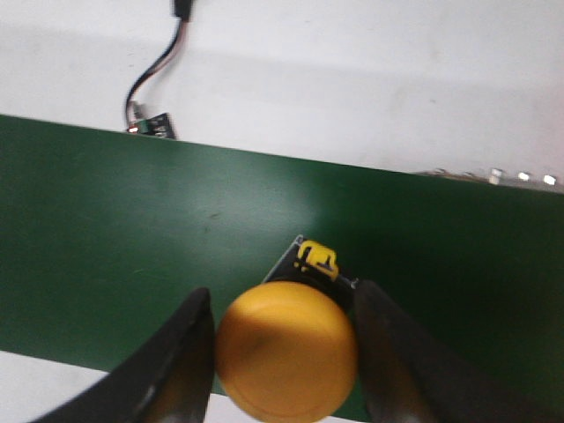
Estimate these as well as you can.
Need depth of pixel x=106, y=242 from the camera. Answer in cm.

27.0 centimetres.

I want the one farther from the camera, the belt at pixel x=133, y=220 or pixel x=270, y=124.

Pixel x=270, y=124.

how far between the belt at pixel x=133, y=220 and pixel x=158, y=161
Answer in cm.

3.9 centimetres.

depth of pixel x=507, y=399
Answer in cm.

6.5 centimetres.

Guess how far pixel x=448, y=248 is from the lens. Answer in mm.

245 millimetres.

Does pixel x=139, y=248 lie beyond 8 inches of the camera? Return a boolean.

True

